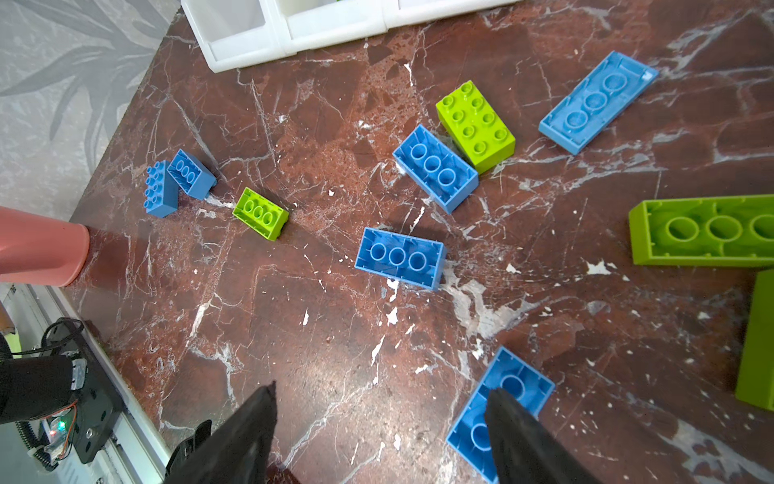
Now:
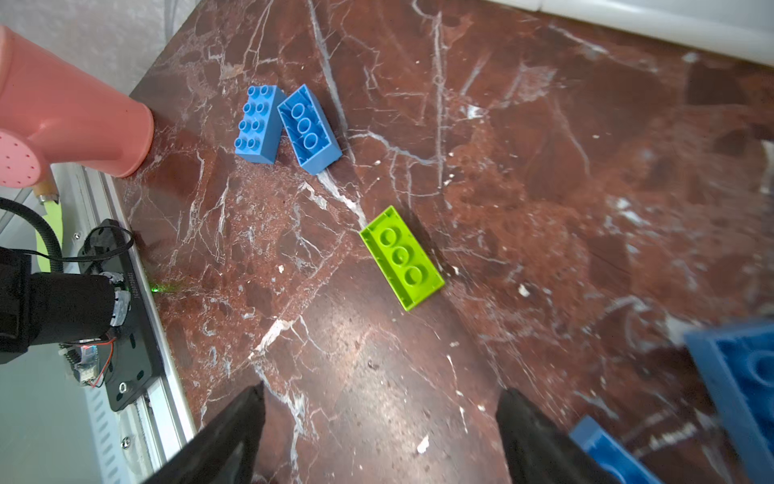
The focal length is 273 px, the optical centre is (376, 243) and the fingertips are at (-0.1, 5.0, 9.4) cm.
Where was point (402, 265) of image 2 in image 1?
[260, 216]
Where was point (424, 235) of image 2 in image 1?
[274, 196]
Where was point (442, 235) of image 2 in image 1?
[283, 190]
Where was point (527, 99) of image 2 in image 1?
[305, 99]
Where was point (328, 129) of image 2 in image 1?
[201, 166]
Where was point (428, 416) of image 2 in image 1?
[303, 298]
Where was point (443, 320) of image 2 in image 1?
[296, 236]
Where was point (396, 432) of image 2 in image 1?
[288, 323]
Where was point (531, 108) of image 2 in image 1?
[308, 101]
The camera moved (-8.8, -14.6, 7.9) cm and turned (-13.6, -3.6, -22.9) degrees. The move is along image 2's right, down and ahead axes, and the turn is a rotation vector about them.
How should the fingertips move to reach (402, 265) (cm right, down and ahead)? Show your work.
Same point in image 1: (260, 216)
Lens distortion: small
With the camera's turn undone = (260, 216) rotated by (13.6, 3.6, 22.9) degrees = (305, 108)
Disparity in y = 108 - 265 = -157 px
Pixels from centre = 108 - 243 = -135 px
Depth = (focal length * move down - pixels from centre * move ahead) / disparity = (273 * (-14.6) - (-135) * 7.9) / (-157) = (-3985.8 - (-1066.5)) / (-157) = -2919.3 / (-157) = 18.6 cm
Right of the camera = (x - centre x) * depth / focal length = (402 - 376) * 18.6 / 273 = 1.8 cm
Down from the camera = (y - centre y) * depth / focal length = (265 - 243) * 18.6 / 273 = 1.5 cm
From the fingertips = (right, down, depth) - fingertips = (1.8, 1.5, 18.6) - (-0.1, 5.0, 9.4) = (1.9, -3.5, 9.2) cm
Would closing now pinch that exact spot? no
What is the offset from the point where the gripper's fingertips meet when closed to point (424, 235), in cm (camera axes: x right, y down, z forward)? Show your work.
Same point in image 1: (274, 196)
Lens distortion: small
With the camera's turn undone = (274, 196) rotated by (13.6, 3.6, 22.9) degrees = (326, 92)
Disparity in y = 92 - 235 = -143 px
Pixels from centre = 92 - 243 = -151 px
Depth = (focal length * move down - pixels from centre * move ahead) / disparity = (273 * (-14.6) - (-151) * 7.9) / (-143) = (-3985.8 - (-1192.9)) / (-143) = -2792.9 / (-143) = 19.5 cm
Right of the camera = (x - centre x) * depth / focal length = (424 - 376) * 19.5 / 273 = 3.4 cm
Down from the camera = (y - centre y) * depth / focal length = (235 - 243) * 19.5 / 273 = -0.6 cm
From the fingertips = (right, down, depth) - fingertips = (3.4, -0.6, 19.5) - (-0.1, 5.0, 9.4) = (3.5, -5.6, 10.1) cm
Would closing now pinch that exact spot? no
